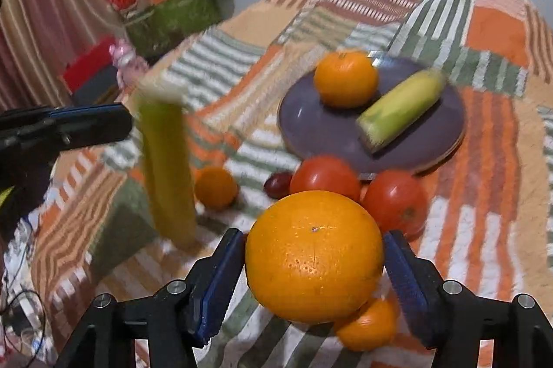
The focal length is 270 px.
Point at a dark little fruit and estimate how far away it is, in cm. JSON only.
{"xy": [277, 183], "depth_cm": 20.9}
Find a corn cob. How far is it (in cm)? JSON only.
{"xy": [400, 114], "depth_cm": 22.0}
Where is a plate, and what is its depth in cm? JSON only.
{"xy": [428, 142], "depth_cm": 22.2}
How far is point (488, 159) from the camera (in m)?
0.20
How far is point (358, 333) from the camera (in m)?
0.12
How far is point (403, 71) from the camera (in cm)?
28.5
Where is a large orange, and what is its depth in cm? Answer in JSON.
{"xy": [316, 257], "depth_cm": 9.5}
